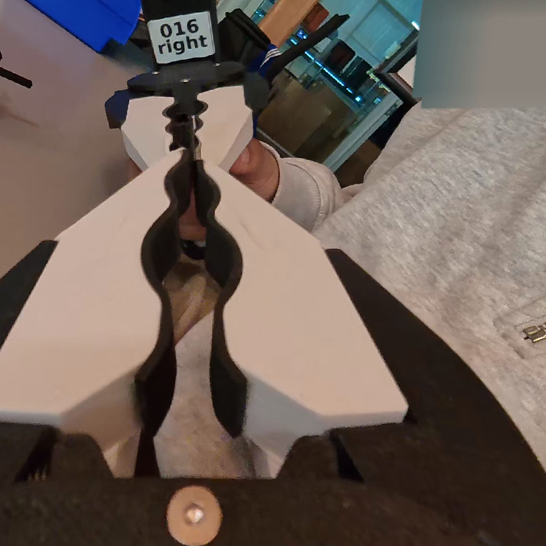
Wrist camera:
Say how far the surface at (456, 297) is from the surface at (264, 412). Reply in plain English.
About 17.6 centimeters, straight-line.
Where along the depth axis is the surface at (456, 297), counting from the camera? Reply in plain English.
Approximately 23.0 centimeters.
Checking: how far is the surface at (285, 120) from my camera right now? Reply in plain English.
It's roughly 442.5 centimeters from the lens.
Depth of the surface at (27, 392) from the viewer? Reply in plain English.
Depth: 6.5 centimeters.
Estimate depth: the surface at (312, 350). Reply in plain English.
I'd say 7.8 centimeters.
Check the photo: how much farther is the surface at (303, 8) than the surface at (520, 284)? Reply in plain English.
The surface at (303, 8) is farther by 238.1 centimeters.
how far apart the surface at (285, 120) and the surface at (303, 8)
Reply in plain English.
About 182.9 centimeters.
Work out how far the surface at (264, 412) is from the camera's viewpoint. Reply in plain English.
I'd say 7.5 centimeters.
